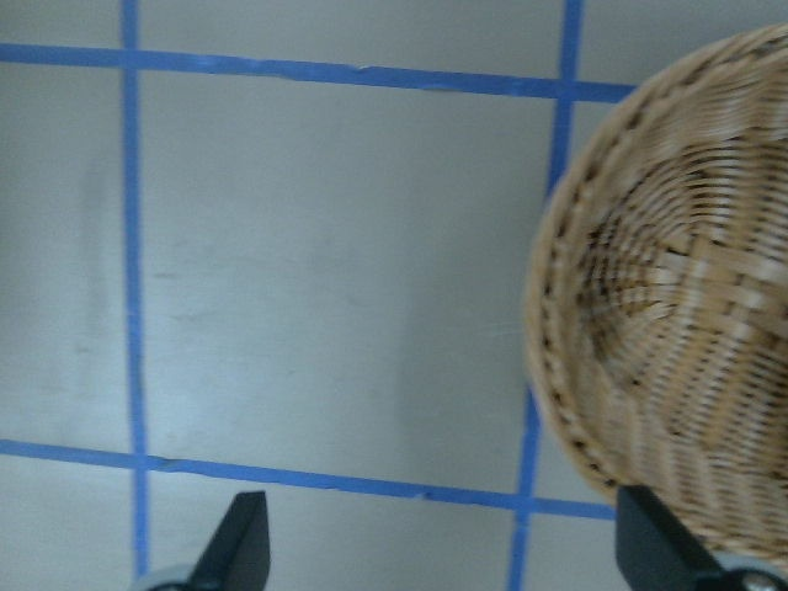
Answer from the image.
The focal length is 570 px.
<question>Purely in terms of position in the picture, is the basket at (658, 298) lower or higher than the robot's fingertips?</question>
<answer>Higher.</answer>
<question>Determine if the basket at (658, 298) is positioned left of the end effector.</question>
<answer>No.</answer>
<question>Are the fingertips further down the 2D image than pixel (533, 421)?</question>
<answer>Yes.</answer>
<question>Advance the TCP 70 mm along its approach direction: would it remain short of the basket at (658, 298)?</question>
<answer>Yes.</answer>
